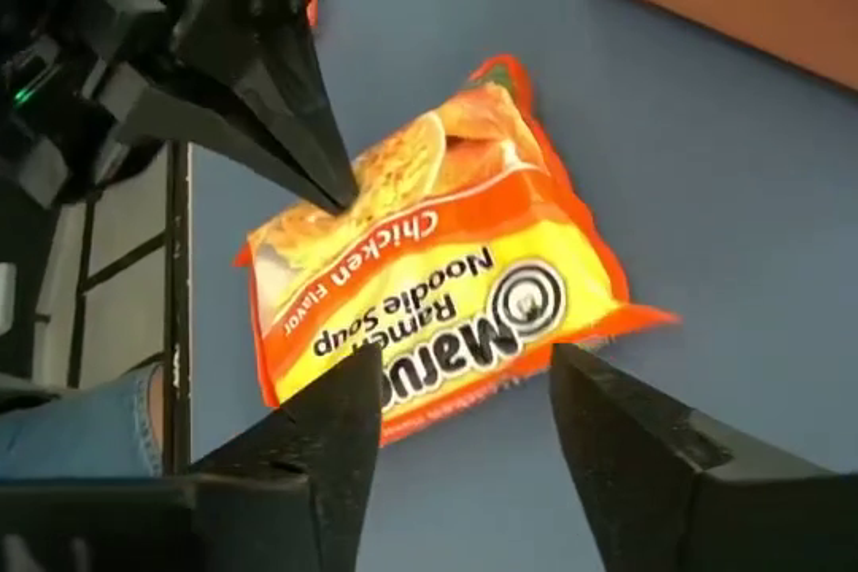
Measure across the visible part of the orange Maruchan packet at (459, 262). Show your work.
Real size: about 12.4 cm
Endpoints: (260, 383), (573, 194)
Size in the image = sqrt((573 - 260)^2 + (383 - 194)^2) = 366 px
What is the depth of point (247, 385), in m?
0.236
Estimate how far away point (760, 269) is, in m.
0.147
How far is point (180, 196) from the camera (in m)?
0.313
